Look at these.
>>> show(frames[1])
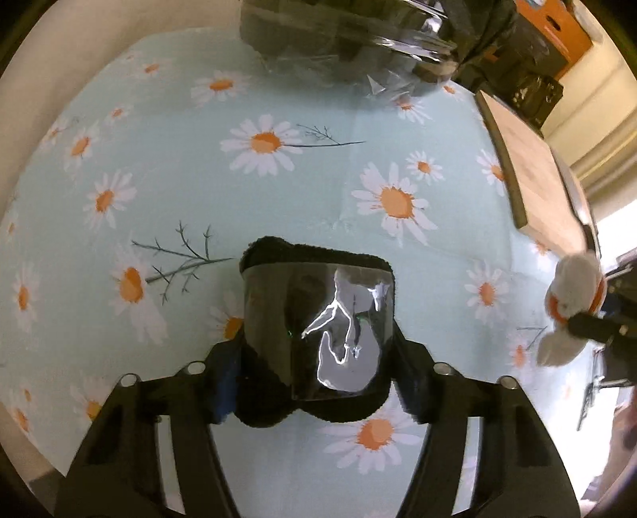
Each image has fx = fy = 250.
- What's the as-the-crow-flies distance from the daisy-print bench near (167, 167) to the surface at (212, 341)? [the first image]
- 4.9 in
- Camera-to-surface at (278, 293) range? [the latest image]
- 3.3 in
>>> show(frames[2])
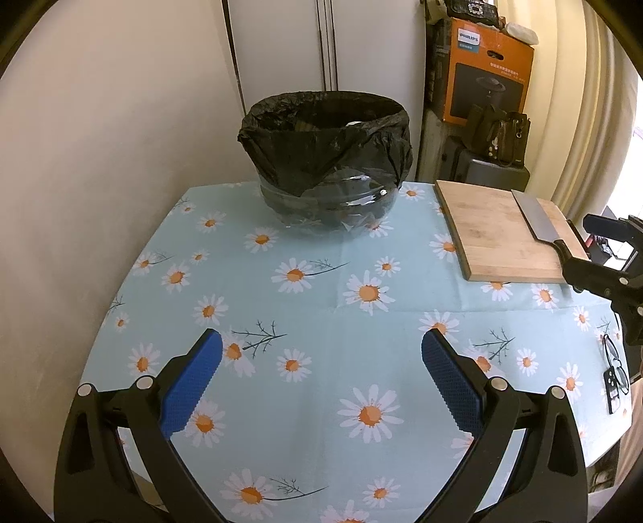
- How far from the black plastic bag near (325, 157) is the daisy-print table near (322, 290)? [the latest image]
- 6.6 in
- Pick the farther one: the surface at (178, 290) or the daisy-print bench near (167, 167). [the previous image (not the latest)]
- the daisy-print bench near (167, 167)
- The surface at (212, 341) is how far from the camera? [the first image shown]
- 4.7 in
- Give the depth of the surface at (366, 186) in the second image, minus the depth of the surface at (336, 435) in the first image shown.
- 7.3 in
